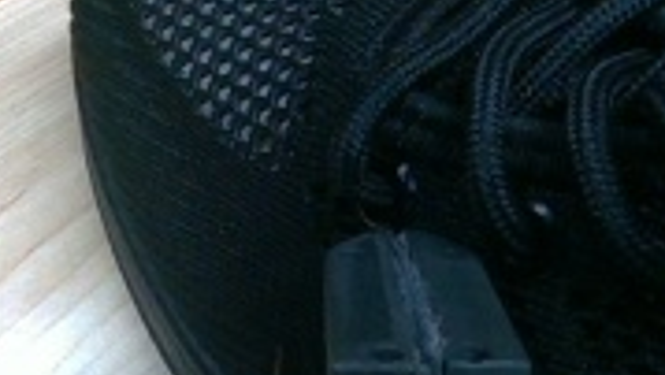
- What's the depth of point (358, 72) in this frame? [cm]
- 12.2 cm
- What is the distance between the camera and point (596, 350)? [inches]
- 3.7 in
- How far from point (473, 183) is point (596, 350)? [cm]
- 2.4 cm
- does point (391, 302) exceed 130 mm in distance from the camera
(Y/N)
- N
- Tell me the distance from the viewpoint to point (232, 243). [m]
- 0.131 m
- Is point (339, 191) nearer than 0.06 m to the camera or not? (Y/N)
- N
